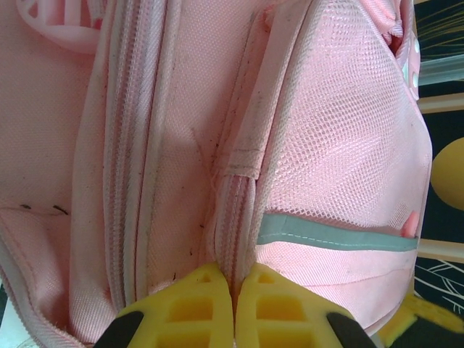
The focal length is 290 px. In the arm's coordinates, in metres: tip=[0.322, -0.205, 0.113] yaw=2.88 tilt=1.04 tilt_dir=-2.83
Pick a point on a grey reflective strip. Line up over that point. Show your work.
Grey reflective strip: at (279, 228)
Going straight down, the gripper lands at: (183, 267)
Error right in the image ≈ 0.017 m
Error up in the image ≈ 0.016 m
Image right, in the arm's axes = (cos(yaw), sin(yaw)) = (cos(2.88), sin(2.88)) = (-0.966, 0.259)
Image up, in the arm's axes = (-sin(yaw), cos(yaw)) = (-0.259, -0.966)
Move = error right × image right + error up × image up = 0.017 × (-0.966, 0.259) + 0.016 × (-0.259, -0.966) = (-0.021, -0.011) m
Target = tip + move = (0.322, -0.205) + (-0.021, -0.011) = (0.301, -0.216) m
Length of the move = √((-0.021)² + (-0.011)²) = 0.024 m
Already lined up (within 0.02 m)? 0.024 ≥ 0.02, so no
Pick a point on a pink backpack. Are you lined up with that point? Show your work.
Pink backpack: at (235, 185)
Going straight down, the gripper lands at: (183, 267)
Error right in the image ≈ -0.006 m (as if seen from straight overhead; perspective puts the point's pixel right of the landing spot)
Error up in the image ≈ 0.031 m
Image right, in the arm's axes = (cos(yaw), sin(yaw)) = (cos(2.88), sin(2.88)) = (-0.966, 0.259)
Image up, in the arm's axes = (-sin(yaw), cos(yaw)) = (-0.259, -0.966)
Move = error right × image right + error up × image up = -0.006 × (-0.966, 0.259) + 0.031 × (-0.259, -0.966) = (-0.002, -0.032) m
Target = tip + move = (0.322, -0.205) + (-0.002, -0.032) = (0.320, -0.237) m
Length of the move = √((-0.002)² + (-0.032)²) = 0.032 m
Lined up (within 0.02 m)? 0.032 ≥ 0.02, so no
